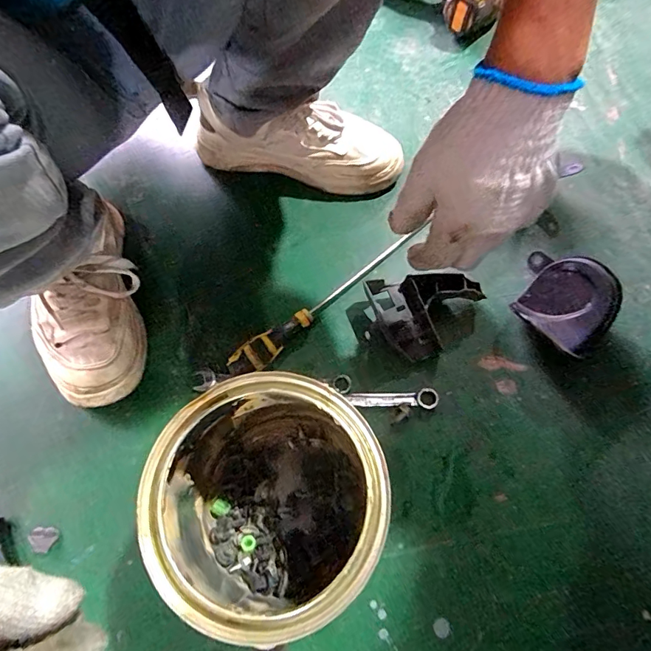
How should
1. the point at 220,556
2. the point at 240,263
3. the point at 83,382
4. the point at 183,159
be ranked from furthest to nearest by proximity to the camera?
the point at 183,159 > the point at 240,263 > the point at 83,382 > the point at 220,556

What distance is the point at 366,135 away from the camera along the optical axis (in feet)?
1.737

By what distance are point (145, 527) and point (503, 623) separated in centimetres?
31.4

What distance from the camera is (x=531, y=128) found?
9.79 inches

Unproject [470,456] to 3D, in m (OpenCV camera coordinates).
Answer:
(0.144, 0.130, 0.433)

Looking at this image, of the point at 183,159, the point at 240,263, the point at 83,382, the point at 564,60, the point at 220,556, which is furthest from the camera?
the point at 183,159

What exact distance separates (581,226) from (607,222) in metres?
0.039

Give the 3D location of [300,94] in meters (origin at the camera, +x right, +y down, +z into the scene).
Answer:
(-0.024, -0.227, 0.429)

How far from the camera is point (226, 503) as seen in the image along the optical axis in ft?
1.329

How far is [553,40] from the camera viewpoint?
0.227m

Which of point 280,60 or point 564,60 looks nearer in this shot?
point 564,60

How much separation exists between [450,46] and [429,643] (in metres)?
0.764

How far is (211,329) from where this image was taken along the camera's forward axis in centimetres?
49.2

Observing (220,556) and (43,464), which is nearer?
(220,556)

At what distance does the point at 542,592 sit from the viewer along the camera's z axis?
0.386 m

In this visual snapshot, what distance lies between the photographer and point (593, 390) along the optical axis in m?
0.453

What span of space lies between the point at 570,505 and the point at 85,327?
1.648ft

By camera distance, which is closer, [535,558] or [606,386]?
[535,558]

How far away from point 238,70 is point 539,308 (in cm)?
38.7

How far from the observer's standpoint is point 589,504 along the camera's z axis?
1.355 ft

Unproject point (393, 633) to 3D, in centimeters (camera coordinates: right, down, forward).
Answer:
(5.8, 26.4, 37.4)

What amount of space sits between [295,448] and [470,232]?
10.31 inches

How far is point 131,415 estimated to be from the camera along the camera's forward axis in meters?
0.460
